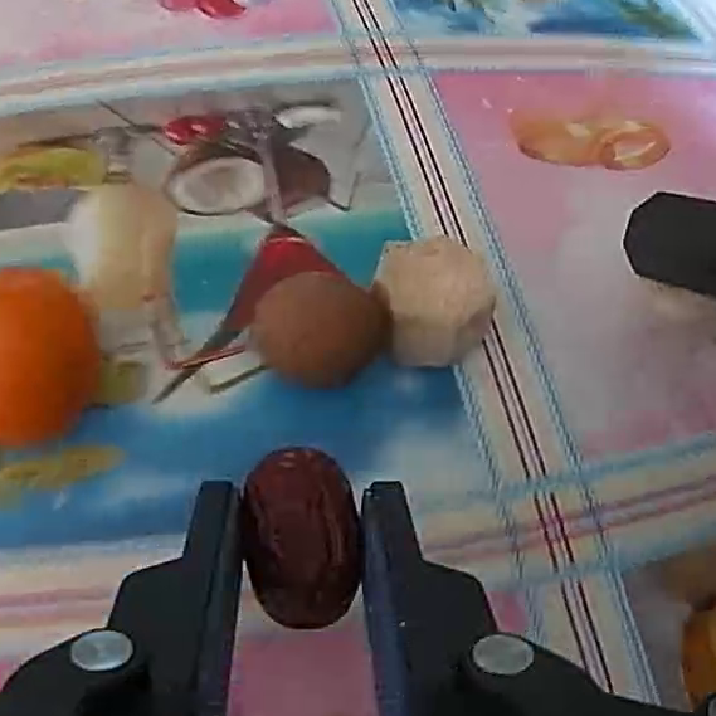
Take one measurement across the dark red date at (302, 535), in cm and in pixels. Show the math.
True size ≈ 2.8 cm
Opposite edges: (302, 448), (302, 629)
Size in pixels = 629 - 448 = 181 px
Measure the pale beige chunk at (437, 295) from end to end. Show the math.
True size ≈ 2.6 cm
Opposite edges: (423, 238), (454, 364)
Size in pixels = √((454 - 423)² + (364 - 238)²) = 130 px
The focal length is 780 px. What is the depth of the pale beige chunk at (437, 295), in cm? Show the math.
Distance = focal length · true size / size in pixels = 780 · 2.6 / 130 = 15.6 cm
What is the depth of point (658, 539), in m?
0.139
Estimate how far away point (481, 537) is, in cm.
13.9
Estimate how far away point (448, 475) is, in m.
0.146
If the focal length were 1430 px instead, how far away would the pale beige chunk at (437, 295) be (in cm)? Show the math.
Distance = focal length · true size / size in pixels = 1430 · 2.6 / 130 = 28.6 cm
